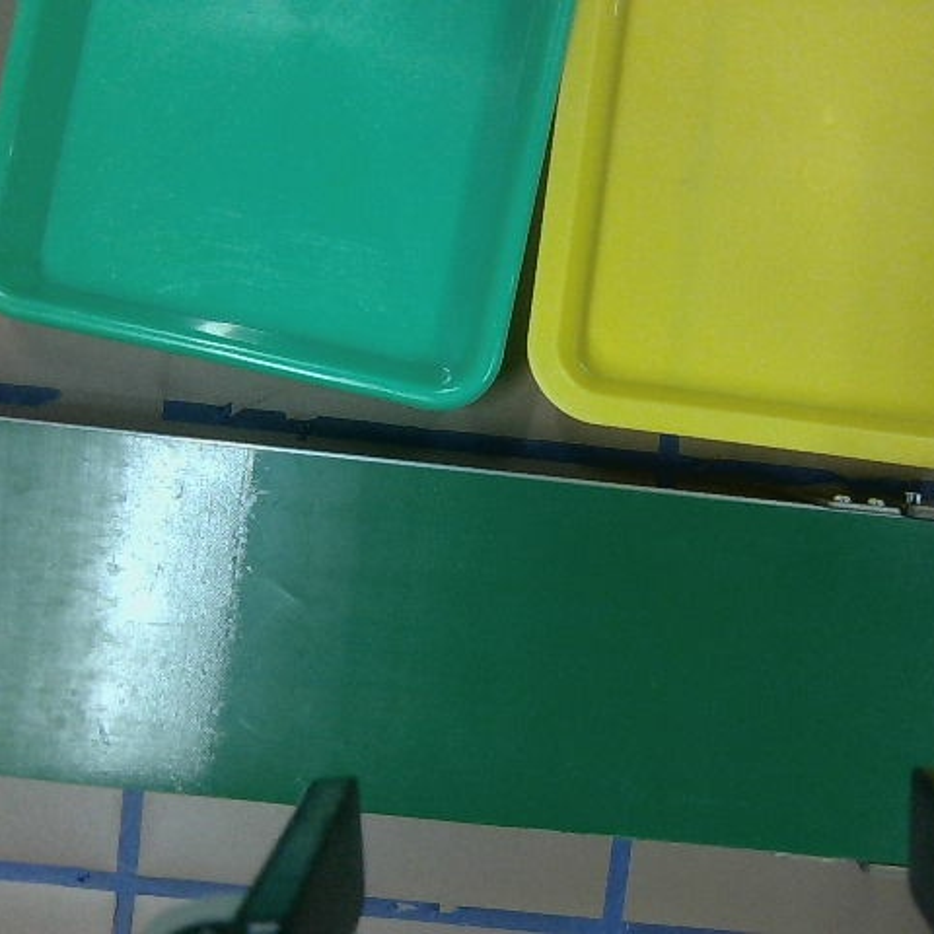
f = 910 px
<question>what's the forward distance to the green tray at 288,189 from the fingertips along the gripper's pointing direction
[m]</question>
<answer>roughly 0.293 meters</answer>
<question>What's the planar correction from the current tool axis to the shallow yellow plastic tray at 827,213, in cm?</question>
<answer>11.7 centimeters right / 15.0 centimeters up</answer>
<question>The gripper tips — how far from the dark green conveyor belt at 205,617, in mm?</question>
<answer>roughly 269 millimeters</answer>
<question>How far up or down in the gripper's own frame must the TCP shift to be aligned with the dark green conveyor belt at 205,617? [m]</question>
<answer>0.029 meters down</answer>
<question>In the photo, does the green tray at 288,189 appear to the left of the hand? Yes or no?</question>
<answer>yes</answer>
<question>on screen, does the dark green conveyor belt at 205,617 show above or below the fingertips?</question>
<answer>above</answer>
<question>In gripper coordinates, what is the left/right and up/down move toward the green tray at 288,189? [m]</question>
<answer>0.144 meters left / 0.159 meters up</answer>
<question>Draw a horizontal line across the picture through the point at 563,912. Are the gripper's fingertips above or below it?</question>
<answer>above</answer>
